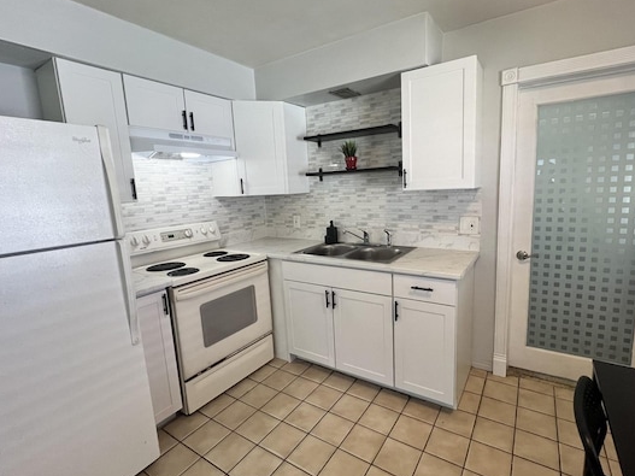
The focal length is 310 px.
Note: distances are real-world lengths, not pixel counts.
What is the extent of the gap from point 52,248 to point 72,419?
2.41 feet

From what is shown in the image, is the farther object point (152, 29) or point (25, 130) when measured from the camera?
point (152, 29)

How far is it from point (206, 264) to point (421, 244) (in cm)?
164

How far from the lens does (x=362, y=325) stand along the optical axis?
2144 mm

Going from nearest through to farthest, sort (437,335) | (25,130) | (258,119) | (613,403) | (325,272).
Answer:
(613,403) < (25,130) < (437,335) < (325,272) < (258,119)

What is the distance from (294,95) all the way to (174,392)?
226 centimetres

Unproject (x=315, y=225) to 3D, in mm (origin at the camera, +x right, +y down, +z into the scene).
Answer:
(-7, -118, 3014)

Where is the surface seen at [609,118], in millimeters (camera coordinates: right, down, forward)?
(1741, -711, 1706)

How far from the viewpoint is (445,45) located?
6.84 feet

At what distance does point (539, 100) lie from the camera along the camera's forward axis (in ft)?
6.17

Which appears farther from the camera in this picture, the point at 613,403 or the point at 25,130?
the point at 25,130

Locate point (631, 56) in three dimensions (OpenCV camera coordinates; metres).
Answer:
(1.70, -0.98, 1.53)

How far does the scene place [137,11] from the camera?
1.86 m

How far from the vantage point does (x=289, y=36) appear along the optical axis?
216 cm

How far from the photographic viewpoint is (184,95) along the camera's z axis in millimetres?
2322

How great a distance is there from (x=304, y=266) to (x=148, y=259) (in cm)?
117

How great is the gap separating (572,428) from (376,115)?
95.8 inches

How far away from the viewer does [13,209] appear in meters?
1.24

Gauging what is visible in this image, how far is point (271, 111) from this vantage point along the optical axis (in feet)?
8.63

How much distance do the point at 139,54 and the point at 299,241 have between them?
1.83 metres

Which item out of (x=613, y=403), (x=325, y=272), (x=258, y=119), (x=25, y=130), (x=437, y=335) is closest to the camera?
(x=613, y=403)

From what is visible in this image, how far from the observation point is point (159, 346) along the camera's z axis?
1.93m

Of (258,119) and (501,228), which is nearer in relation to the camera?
(501,228)
